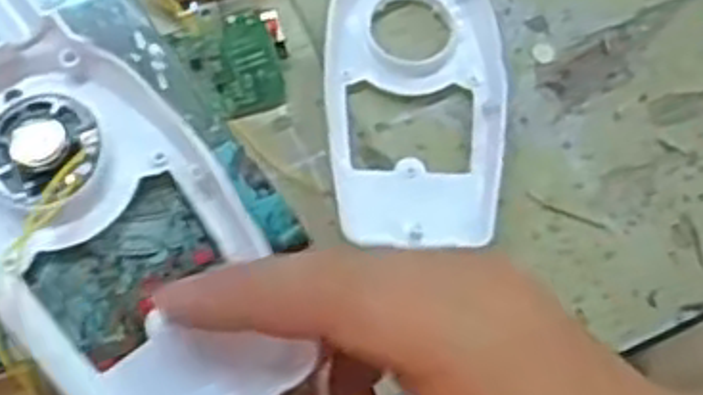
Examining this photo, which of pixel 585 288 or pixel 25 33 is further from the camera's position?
pixel 585 288

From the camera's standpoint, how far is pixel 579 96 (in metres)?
0.388

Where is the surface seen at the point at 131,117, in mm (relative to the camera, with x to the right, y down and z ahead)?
(-56, -20, 270)

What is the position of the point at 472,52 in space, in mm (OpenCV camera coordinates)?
(42, -51, 384)

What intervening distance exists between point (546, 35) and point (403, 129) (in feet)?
0.209

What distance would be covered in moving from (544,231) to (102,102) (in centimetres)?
16.8

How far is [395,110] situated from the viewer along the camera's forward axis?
0.380 metres

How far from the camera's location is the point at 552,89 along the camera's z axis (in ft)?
1.276

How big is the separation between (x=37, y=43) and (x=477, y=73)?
0.168 m

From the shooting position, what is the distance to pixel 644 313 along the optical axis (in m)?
0.366

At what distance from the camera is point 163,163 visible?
10.49 inches

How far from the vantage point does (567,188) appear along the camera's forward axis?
14.88 inches

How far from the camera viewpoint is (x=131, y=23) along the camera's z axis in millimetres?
280

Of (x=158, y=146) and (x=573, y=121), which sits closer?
(x=158, y=146)

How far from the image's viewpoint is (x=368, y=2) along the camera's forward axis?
1.257ft

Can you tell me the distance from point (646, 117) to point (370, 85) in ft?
0.317

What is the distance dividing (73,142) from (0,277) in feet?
0.118

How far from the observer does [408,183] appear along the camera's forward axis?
0.363 meters

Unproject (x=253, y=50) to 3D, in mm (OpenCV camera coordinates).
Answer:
(-34, -50, 371)

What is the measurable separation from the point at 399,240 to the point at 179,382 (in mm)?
115
